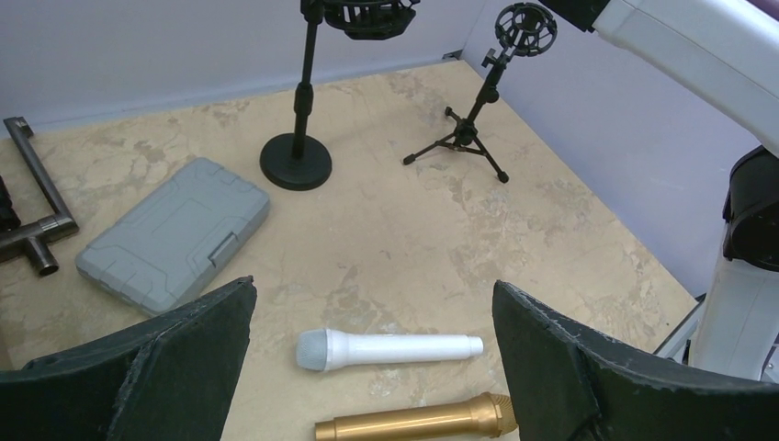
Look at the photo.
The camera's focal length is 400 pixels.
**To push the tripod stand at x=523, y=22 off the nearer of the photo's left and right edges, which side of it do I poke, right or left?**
left

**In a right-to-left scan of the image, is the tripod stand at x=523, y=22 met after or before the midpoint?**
before

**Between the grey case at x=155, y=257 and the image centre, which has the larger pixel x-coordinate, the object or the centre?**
the centre

